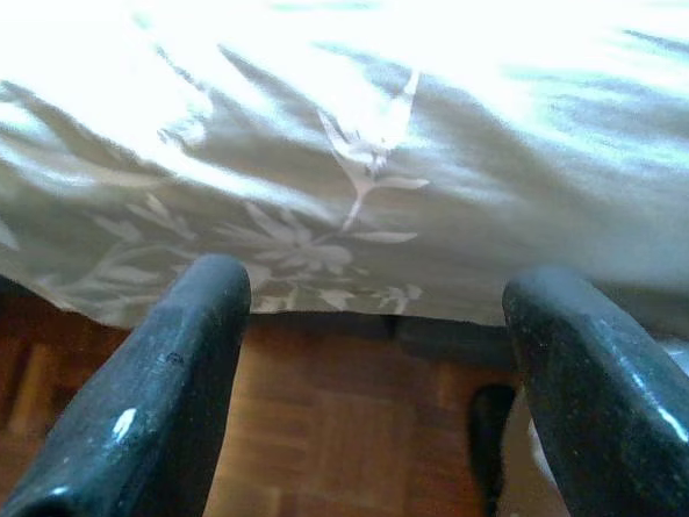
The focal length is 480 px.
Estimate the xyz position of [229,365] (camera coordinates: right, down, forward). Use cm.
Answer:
(-2.1, 1.9, 8.4)

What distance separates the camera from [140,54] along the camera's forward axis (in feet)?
0.77

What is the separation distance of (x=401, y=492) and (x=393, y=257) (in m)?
0.45

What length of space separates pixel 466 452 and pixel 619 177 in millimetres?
481

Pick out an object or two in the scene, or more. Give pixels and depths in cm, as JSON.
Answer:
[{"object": "wooden floor", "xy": [320, 445], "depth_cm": 60.1}]

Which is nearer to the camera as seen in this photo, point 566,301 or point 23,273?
point 566,301

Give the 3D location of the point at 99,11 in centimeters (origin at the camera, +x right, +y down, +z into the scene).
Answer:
(-12.9, -13.1, 24.3)

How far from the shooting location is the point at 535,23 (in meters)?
0.20

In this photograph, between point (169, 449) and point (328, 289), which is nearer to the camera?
point (169, 449)

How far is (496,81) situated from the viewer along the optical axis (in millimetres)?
197

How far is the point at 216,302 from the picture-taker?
0.08 metres

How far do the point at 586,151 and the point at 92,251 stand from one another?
285 mm

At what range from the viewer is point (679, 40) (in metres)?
0.19

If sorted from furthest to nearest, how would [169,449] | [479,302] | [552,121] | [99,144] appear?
[479,302] → [99,144] → [552,121] → [169,449]

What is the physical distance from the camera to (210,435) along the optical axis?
0.07m

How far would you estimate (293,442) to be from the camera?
60.6 cm

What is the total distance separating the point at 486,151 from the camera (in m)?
0.20

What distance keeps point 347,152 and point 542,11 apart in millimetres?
103
